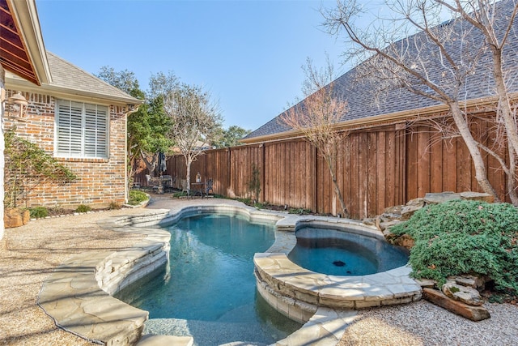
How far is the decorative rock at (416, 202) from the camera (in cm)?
493.0
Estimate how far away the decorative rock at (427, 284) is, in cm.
281.8
